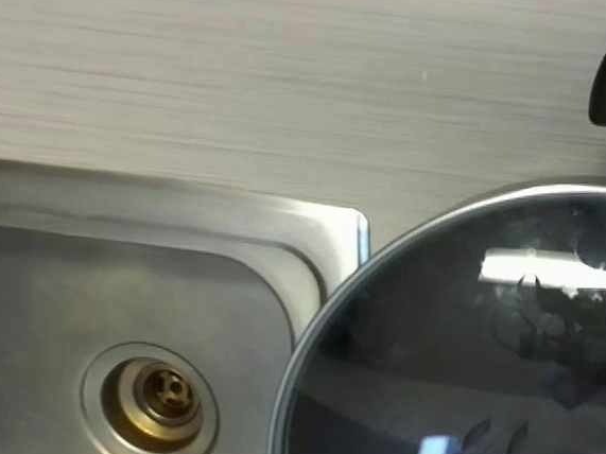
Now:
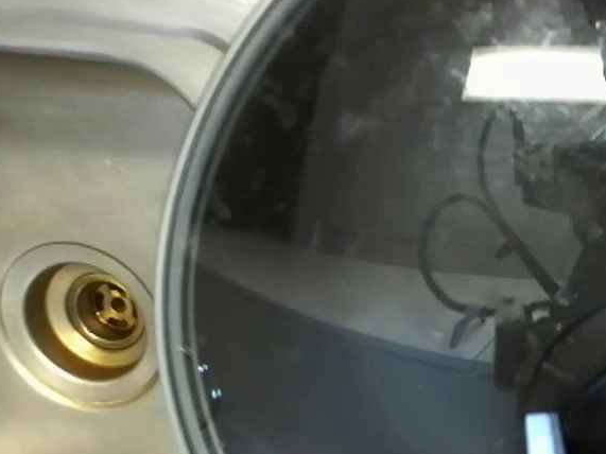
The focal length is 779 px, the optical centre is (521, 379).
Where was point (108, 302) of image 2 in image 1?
[168, 386]
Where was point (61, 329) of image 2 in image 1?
[129, 409]
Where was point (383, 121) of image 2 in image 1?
[415, 346]
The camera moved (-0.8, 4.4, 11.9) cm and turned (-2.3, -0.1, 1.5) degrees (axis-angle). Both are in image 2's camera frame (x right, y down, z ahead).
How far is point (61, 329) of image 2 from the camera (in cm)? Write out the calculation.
In image 1: (129, 409)
Lens distortion: small
Without the rotation = (129, 409) rotated by (2.3, 0.1, -1.5) degrees = (132, 388)
Shift in x = 132 - 61 = 71 px
Pixels from centre = 132 - 521 = -389 px
Depth = (focal length * move right - pixels from centre * move ahead) / shift = (779 * (-0.8) - (-389) * 11.9) / 71 = (-623.2 - (-4629.1)) / 71 = 4005.9 / 71 = 56.4 cm
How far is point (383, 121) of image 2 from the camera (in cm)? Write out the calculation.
In image 1: (415, 346)
Lens distortion: small
Without the rotation = (415, 346) rotated by (2.3, 0.1, -1.5) degrees = (415, 317)
Shift in y = 317 - 121 = 196 px
Pixels from centre = 317 - 379 = -62 px
Depth = (focal length * move down - pixels from centre * move ahead) / shift = (779 * 4.4 - (-62) * 11.9) / 196 = (3427.6 - (-737.8)) / 196 = 4165.4 / 196 = 21.3 cm
